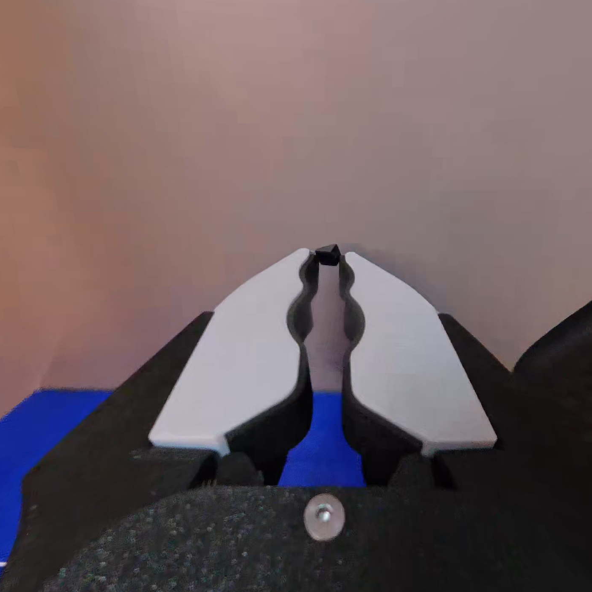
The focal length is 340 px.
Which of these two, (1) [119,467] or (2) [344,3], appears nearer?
(1) [119,467]

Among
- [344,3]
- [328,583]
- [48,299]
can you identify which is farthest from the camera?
[48,299]

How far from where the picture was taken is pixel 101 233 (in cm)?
18.7

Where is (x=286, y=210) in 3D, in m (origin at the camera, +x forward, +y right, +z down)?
(0.167, -0.003, -0.042)

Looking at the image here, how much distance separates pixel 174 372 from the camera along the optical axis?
0.263ft

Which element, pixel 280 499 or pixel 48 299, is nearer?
pixel 280 499

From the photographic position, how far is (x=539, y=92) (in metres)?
0.124

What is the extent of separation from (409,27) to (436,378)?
0.128 metres

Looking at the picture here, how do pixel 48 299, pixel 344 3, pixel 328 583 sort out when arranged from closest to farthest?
pixel 328 583 < pixel 344 3 < pixel 48 299

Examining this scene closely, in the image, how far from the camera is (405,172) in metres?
0.148

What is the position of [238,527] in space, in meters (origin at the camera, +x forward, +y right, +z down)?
(0.050, -0.007, 0.032)

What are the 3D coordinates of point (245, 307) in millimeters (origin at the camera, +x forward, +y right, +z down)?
(98, -13, 3)

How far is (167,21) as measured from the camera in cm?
13.1

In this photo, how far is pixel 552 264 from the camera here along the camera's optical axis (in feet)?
0.532

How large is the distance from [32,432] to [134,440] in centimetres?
20.7

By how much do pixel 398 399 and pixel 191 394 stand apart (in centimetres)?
4.3

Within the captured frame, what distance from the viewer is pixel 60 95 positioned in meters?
0.152

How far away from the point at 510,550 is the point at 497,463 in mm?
16

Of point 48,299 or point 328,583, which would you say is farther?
point 48,299

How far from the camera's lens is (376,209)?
16.0 centimetres

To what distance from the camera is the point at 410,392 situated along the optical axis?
0.233ft

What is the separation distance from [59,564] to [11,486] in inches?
7.18

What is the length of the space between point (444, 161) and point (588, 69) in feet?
0.199
